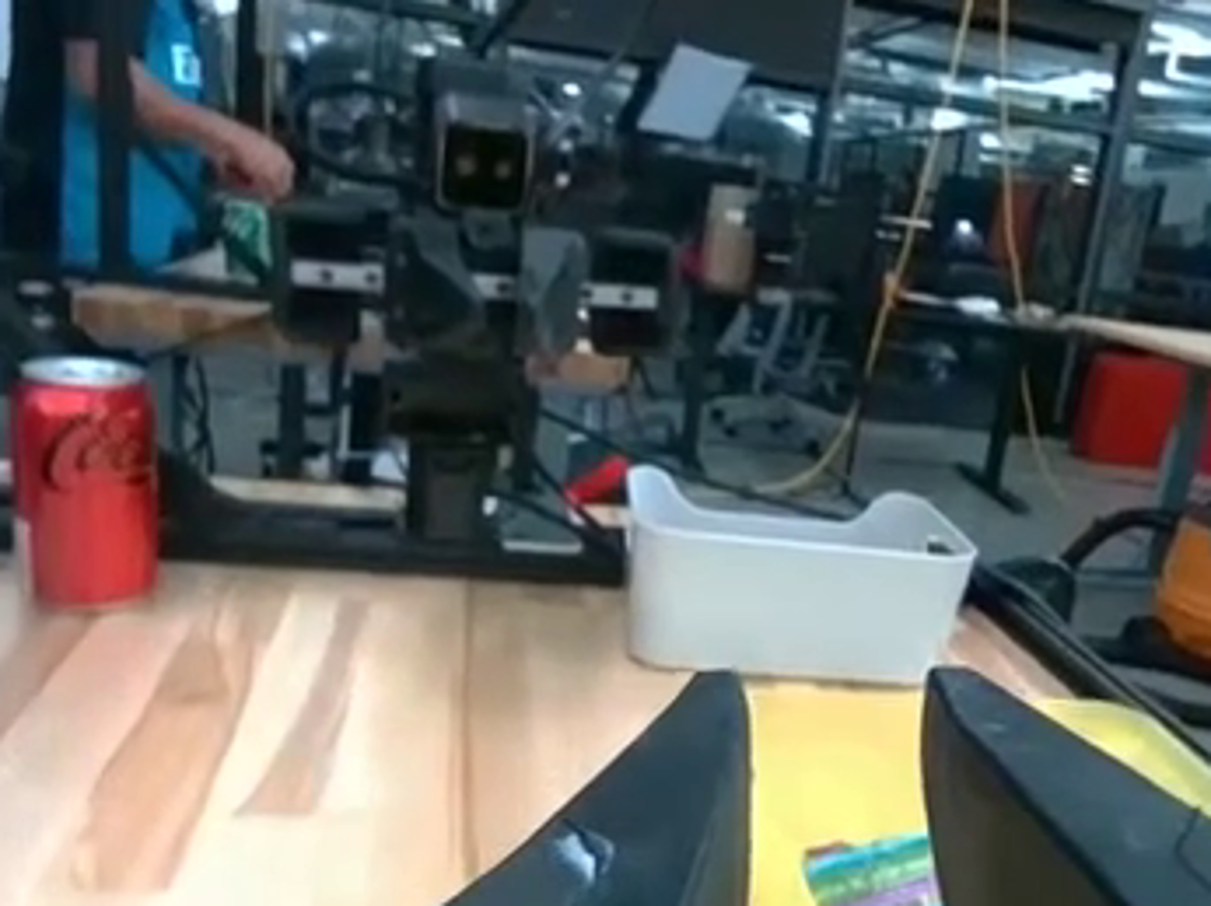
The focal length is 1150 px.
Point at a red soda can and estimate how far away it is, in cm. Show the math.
Pixel: (85, 473)
Edges: (81, 357), (89, 605)
Apparent size = √((89 - 81)² + (605 - 357)²) = 248 px
Real size ≈ 12.4 cm
Distance = focal length × real size / apparent size = 1150 × 12.4 / 248 = 57.5 cm
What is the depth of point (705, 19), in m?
4.21
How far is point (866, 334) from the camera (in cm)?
431.4
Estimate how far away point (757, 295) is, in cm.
403.7
